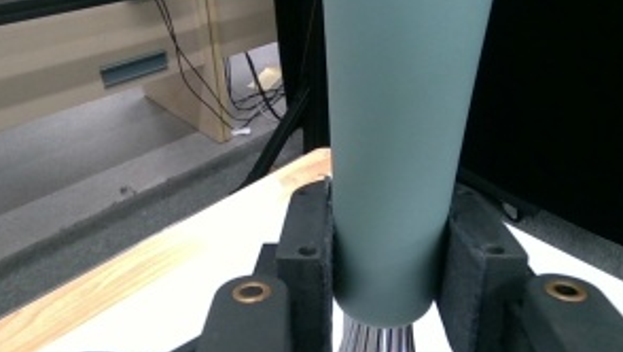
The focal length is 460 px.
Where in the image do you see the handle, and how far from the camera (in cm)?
[405,98], 7.1 cm

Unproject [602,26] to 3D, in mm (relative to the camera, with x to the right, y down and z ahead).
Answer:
(499, -256, 766)

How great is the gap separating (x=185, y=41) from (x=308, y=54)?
0.413 metres

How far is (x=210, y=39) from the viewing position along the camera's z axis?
61.13 inches

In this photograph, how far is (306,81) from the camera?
1.434m

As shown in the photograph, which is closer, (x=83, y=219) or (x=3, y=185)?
(x=83, y=219)

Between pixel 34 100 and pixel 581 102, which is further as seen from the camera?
pixel 34 100

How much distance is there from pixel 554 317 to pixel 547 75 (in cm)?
92.7

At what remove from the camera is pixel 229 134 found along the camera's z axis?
1800 millimetres

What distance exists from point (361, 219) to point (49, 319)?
0.448 meters

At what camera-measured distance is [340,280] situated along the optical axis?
0.096 meters

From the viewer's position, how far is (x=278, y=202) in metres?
0.558

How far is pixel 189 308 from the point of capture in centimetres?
42.3

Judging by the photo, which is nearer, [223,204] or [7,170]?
[223,204]

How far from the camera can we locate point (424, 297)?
9.4 centimetres

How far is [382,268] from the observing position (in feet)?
0.290

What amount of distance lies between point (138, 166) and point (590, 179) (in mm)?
1400

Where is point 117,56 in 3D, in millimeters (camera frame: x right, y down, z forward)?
(-563, -348, 1371)
